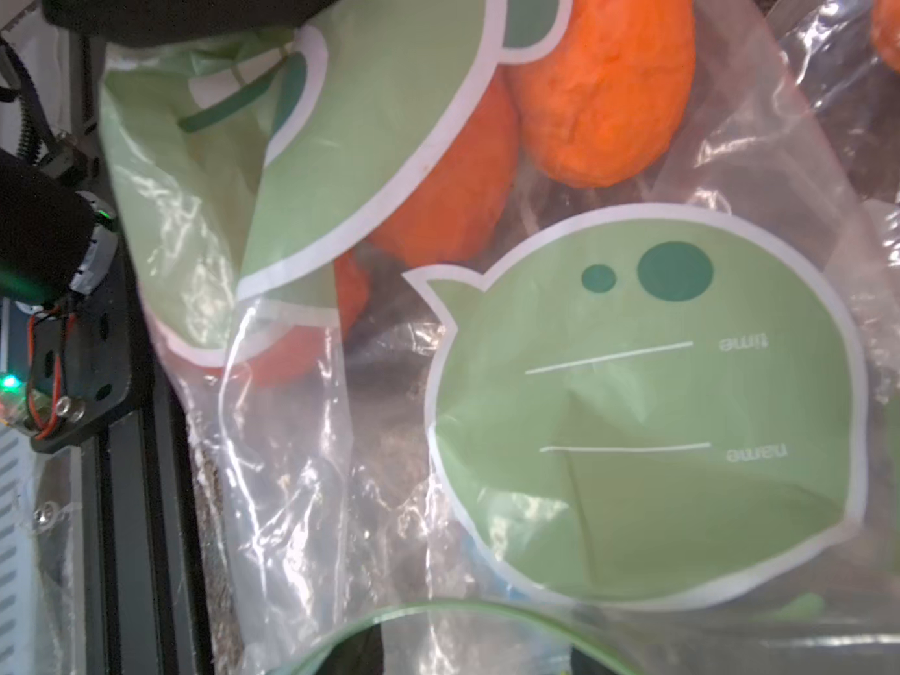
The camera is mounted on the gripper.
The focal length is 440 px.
> Rotating the image by a half turn, which half holds the oranges at pixel (x=596, y=88), right or left?
Left.
> To put the oranges at pixel (x=596, y=88) dead centre, is aiming the camera a bit more to the right the correct fix?
Yes.
